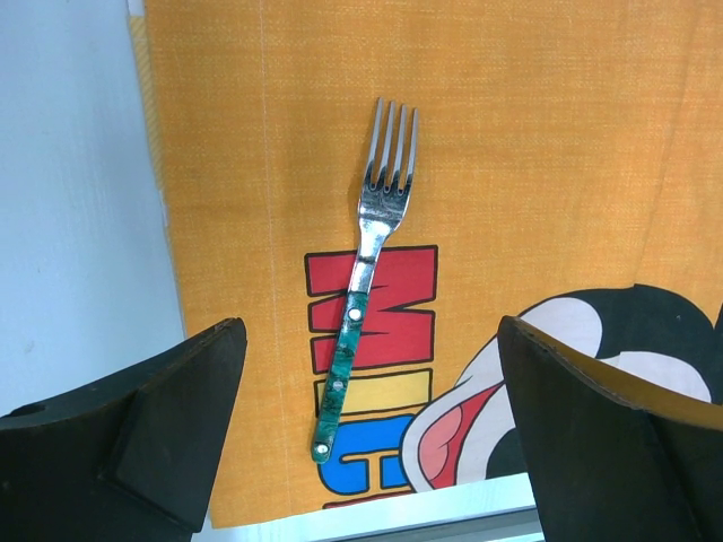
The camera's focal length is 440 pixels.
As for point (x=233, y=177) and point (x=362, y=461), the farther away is point (x=362, y=461).
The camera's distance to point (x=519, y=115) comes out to 23.3 cm.
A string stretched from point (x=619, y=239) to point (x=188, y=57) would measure 26.2 cm.
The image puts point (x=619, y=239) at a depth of 27.5 cm.
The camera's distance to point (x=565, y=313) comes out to 28.7 cm.
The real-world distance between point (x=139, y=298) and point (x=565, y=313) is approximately 25.3 cm.
